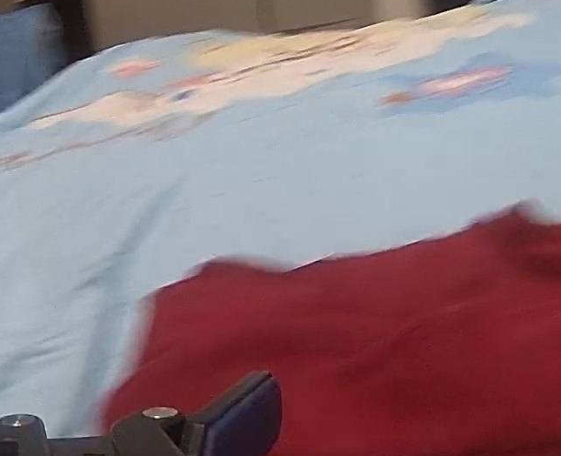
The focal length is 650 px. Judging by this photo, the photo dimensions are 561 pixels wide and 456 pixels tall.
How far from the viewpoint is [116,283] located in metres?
0.437

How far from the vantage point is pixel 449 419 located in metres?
0.216

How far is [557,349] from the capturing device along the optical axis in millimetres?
237

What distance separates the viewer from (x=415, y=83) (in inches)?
31.84

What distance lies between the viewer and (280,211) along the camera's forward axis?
0.504 meters

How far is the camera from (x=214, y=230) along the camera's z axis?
0.494m

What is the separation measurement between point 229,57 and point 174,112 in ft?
1.687

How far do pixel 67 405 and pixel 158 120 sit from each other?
26.75 inches

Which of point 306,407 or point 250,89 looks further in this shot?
point 250,89

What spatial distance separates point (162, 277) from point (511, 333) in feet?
0.817

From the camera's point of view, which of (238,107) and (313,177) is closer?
(313,177)

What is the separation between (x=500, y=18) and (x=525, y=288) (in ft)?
3.359

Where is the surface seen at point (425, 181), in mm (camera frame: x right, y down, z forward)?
(111, -36, 494)

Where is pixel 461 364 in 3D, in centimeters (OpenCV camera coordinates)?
(6.9, 5.3, 24.4)

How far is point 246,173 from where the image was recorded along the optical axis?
0.610 m

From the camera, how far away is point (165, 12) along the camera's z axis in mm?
2906

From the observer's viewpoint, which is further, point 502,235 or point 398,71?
point 398,71
